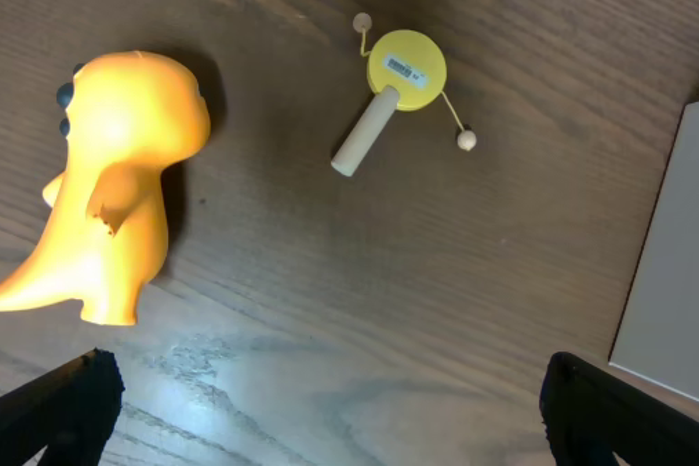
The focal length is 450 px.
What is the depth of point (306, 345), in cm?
27.7
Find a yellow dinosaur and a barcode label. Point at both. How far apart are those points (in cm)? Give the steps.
Yellow dinosaur: pixel (135, 108), depth ≈ 21.2 cm
Barcode label: pixel (393, 64), depth ≈ 27.4 cm
Difference in the image plane ≈ 13.9 cm
Depth difference = 27.4 - 21.2 = 6.2 cm
Total distance = sqrt(difference in the image plane^2 + depth difference^2) = sqrt(13.9^2 + 6.2^2) = 15.2 cm
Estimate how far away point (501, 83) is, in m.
0.29
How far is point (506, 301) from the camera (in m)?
0.29
